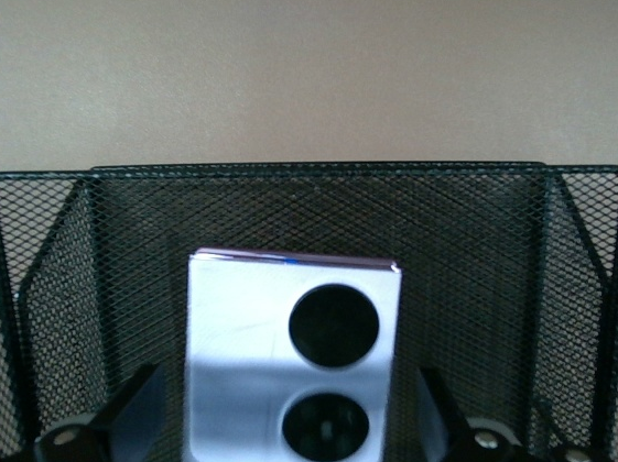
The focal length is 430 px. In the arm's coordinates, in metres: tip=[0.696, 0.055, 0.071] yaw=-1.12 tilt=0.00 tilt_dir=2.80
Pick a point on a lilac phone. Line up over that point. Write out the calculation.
Lilac phone: at (288, 367)
Spot straight below the gripper: (294, 377)
Gap right in the picture ≈ -0.001 m
Gap up in the picture ≈ 0.010 m
Picture right, in the arm's axes = (cos(yaw), sin(yaw)) = (cos(-1.12), sin(-1.12)) = (0.436, -0.900)
Picture up, in the arm's axes = (-sin(yaw), cos(yaw)) = (0.900, 0.436)
Move = gap right × picture right + gap up × picture up = -0.001 × (0.436, -0.900) + 0.010 × (0.900, 0.436) = (0.009, 0.005) m
New position = tip + move = (0.696, 0.055) + (0.009, 0.005) = (0.705, 0.060) m
Length of the move = √(0.009² + 0.005²) = 0.010 m
Lined up already (within 0.02 m)? 0.010 < 0.02, so yes
